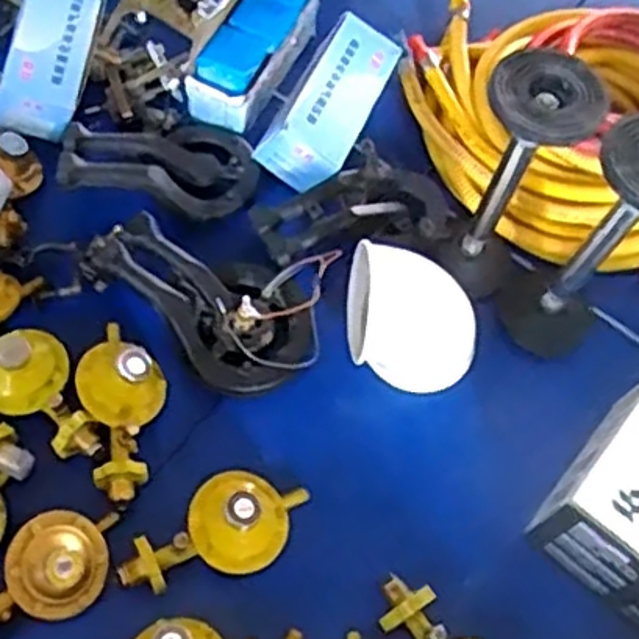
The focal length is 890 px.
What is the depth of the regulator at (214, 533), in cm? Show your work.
Edges: (123, 586), (258, 475)
Real size ≈ 14.7 cm
Size in pixels = √((258 - 123)² + (586 - 475)²) = 175 px
Depth = focal length · real size / size in pixels = 890 · 14.7 / 175 = 74.8 cm
